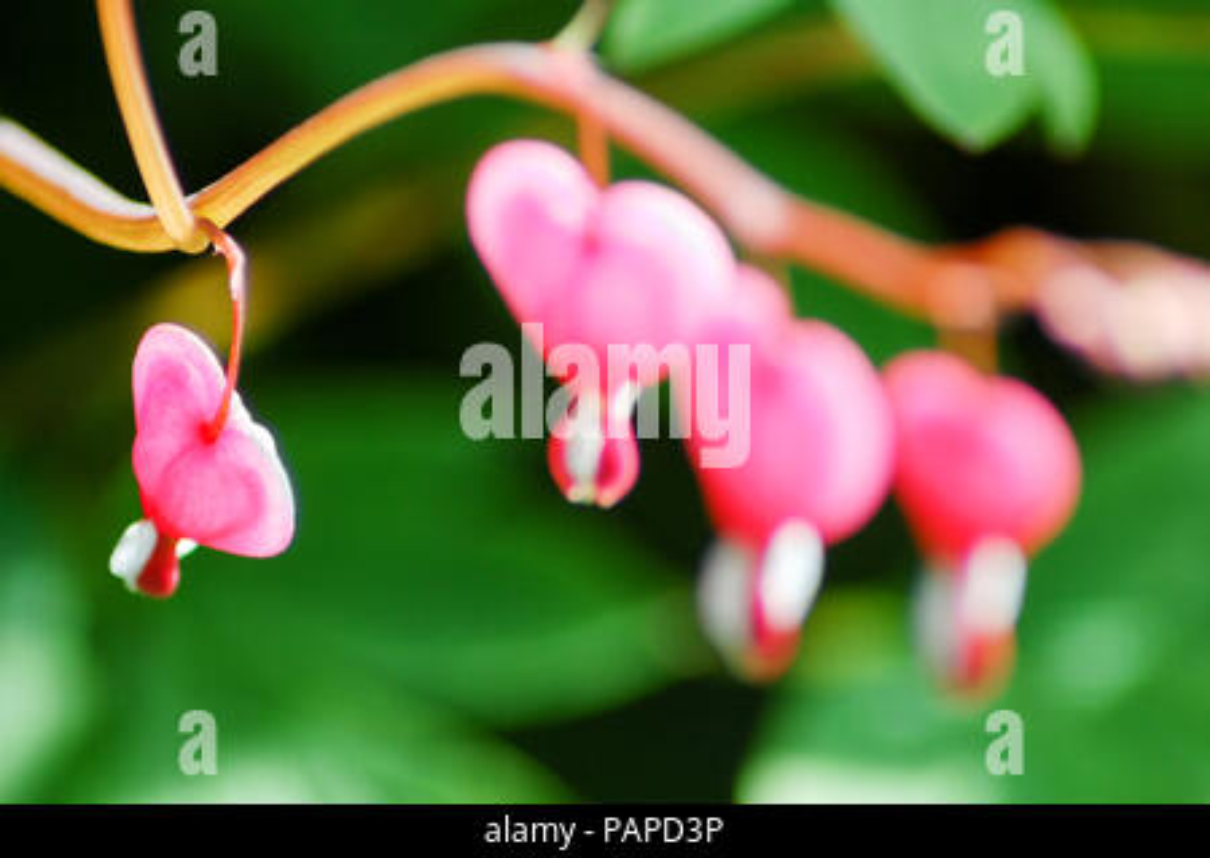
Work out how far the pink bleeding heart flower at <781, 472> is from the small white flower tip at <727, 598>. Measure in mm. Answer in JSON. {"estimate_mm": 10}
Depth to the point at <1176, 431>, please. Measure in mm. Answer in JSON. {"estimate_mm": 260}
Distance between the point at <609, 706> and the point at <1176, 431> please
Measure in mm. Answer in JSON. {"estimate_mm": 62}
how far between the point at <945, 197> and the point at <520, 563>
Measure in mm. Answer in JSON. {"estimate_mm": 56}
How far off is the pink bleeding heart flower at <781, 472> from whoever took this picture in mm? Answer in JSON. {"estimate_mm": 188}
